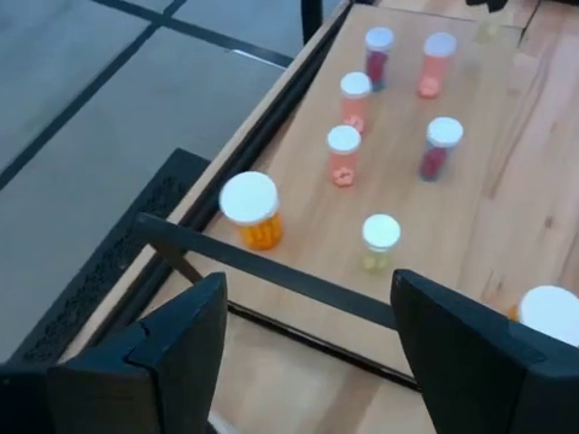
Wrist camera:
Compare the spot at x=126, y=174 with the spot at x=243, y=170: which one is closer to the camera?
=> The spot at x=243, y=170
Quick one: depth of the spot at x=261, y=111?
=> Roughly 480 millimeters
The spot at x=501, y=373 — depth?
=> Roughly 63 millimeters
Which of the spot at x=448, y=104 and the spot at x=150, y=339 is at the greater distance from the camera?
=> The spot at x=448, y=104
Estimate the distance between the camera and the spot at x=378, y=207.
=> Roughly 364 millimeters
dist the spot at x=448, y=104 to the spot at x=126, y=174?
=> Roughly 1396 millimeters
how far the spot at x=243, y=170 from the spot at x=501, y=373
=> Roughly 396 millimeters
